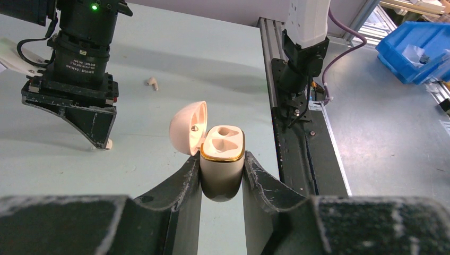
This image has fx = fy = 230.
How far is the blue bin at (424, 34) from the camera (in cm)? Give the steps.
Actual span ~ 17.7 cm
Edge pixels: (412, 22), (412, 82)
Span in the image = 82 - 22 = 60 px
Distance from the camera = focal length * actual span / span in the image = 230 * 17.7 / 60 = 67.8 cm
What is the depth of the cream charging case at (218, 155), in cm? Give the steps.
Actual span ~ 5.0 cm
Edge pixels: (186, 105), (239, 187)
Span in the image = sqrt((239 - 186)**2 + (187 - 105)**2) = 98 px
Distance from the camera = focal length * actual span / span in the image = 230 * 5.0 / 98 = 11.7 cm
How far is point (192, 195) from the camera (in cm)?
9.3
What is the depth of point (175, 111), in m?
0.443
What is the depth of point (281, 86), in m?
0.523
